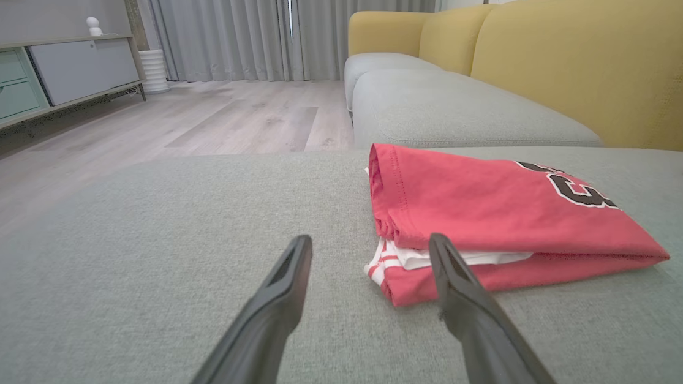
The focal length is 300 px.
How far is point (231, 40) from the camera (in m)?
3.207
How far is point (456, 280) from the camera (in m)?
0.082
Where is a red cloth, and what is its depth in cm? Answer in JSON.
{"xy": [492, 202], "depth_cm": 23.7}
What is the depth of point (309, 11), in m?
3.115
